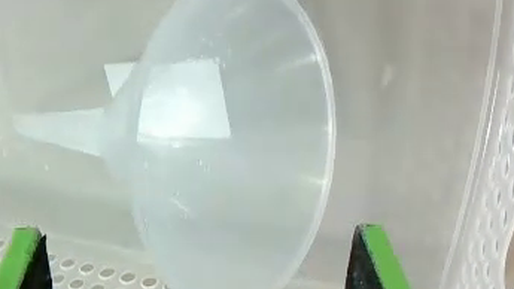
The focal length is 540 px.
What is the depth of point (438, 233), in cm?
21.4
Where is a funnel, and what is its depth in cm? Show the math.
Pixel: (222, 148)
Endpoints: (152, 31), (318, 229)
Size in pixels = √((318 − 152)² + (229 − 31)²) = 258 px
Actual size ≈ 11.2 cm
Depth = focal length × actual size ÷ size in pixels = 540 × 11.2 ÷ 258 = 23.4 cm
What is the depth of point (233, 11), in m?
0.202
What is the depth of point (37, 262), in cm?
12.8
